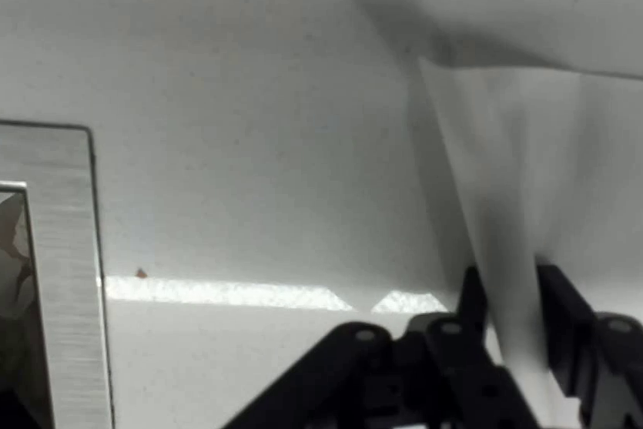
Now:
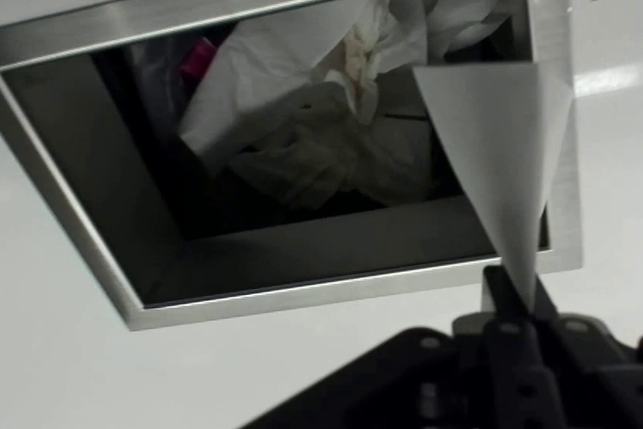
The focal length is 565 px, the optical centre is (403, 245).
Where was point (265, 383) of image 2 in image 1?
out of view
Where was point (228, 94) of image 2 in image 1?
out of view
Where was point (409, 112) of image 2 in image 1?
hidden
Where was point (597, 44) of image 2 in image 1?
[146, 338]
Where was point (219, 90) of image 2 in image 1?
out of view
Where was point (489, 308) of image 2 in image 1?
on the gripper
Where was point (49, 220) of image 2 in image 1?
out of view
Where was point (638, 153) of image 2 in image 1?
out of view
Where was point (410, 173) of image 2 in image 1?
hidden
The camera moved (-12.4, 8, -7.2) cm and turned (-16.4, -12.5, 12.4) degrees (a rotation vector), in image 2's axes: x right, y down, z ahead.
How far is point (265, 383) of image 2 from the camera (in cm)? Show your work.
In image 1: out of view, so can't triangulate
Depth by eye: about 40.4 cm
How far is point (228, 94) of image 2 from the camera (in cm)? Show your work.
In image 1: out of view, so can't triangulate
Depth by eye: about 47.2 cm
